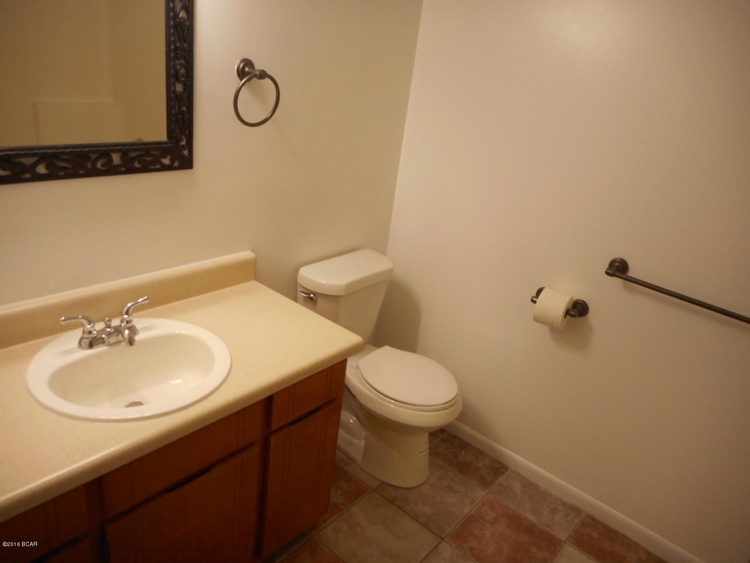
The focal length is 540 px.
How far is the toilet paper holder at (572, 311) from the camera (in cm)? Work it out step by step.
Edges: (532, 295), (588, 313)
Physical span ≈ 22.2 cm
Span in the image = √((588 − 532)² + (313 − 295)²) = 59 px
Distance = focal length × physical span / span in the image = 540 × 22.2 / 59 = 203.2 cm
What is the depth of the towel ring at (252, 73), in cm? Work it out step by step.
Edges: (250, 59), (250, 127)
Physical span ≈ 21.0 cm
Span in the image = 127 − 59 = 68 px
Distance = focal length × physical span / span in the image = 540 × 21.0 / 68 = 166.8 cm
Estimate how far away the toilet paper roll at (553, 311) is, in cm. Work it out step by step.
Edges: (557, 290), (544, 325)
Physical span ≈ 14.1 cm
Span in the image = √((557 − 544)² + (325 − 290)²) = 37 px
Distance = focal length × physical span / span in the image = 540 × 14.1 / 37 = 205.8 cm
